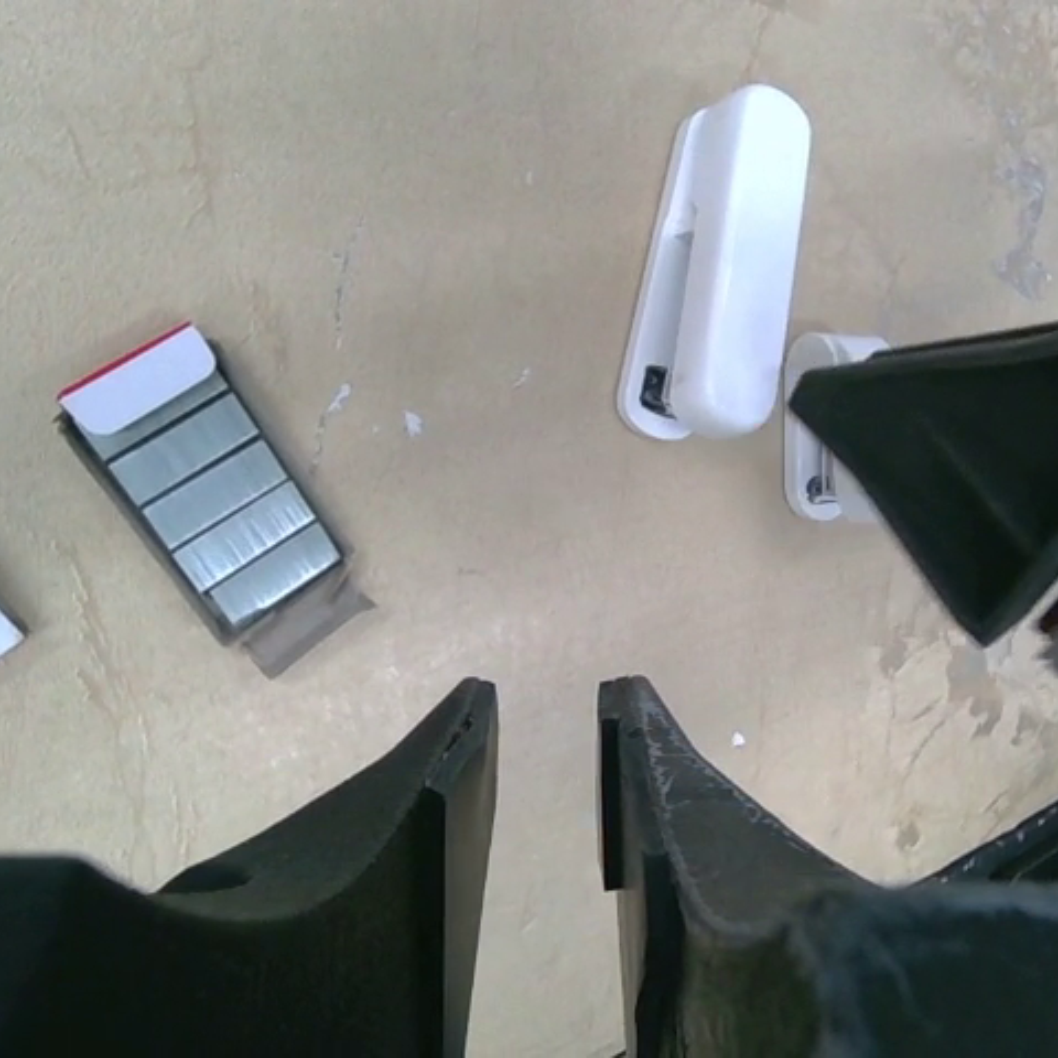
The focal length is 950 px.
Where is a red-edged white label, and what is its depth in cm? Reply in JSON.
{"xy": [117, 395], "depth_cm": 21.7}
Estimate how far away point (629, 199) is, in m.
0.297
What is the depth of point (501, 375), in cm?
28.2
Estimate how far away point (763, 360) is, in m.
0.269
